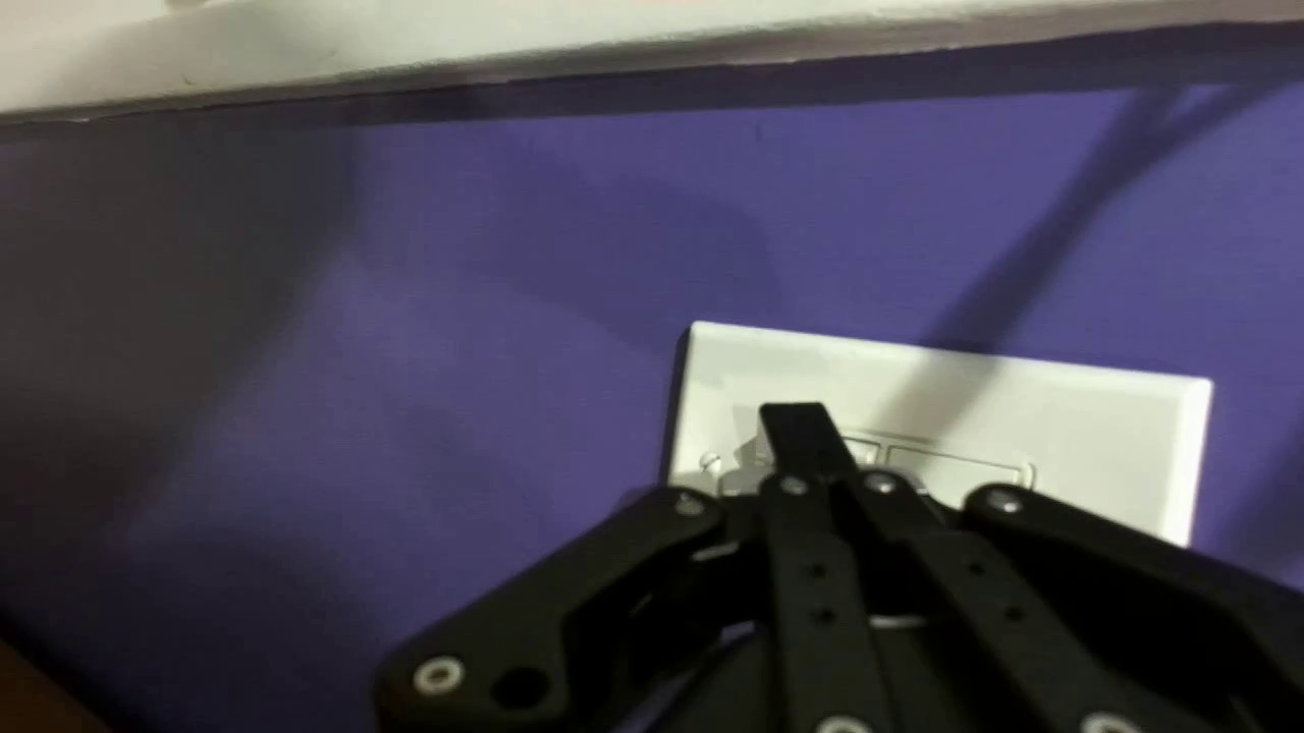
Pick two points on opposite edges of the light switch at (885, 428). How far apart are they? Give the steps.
True size ≈ 12.6 cm
Edges: (671, 404), (1201, 464)
Size in the image = √((1201 − 671)² + (464 − 404)²) = 533 px
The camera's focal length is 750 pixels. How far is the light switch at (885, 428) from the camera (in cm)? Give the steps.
Distance = focal length × true size / size in the image = 750 × 12.6 / 533 = 17.7 cm
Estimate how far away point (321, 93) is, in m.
0.300
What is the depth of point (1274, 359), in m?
0.152
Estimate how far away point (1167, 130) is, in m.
0.162
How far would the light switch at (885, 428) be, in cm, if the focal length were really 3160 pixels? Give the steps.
Distance = focal length × true size / size in the image = 3160 × 12.6 / 533 = 74.7 cm
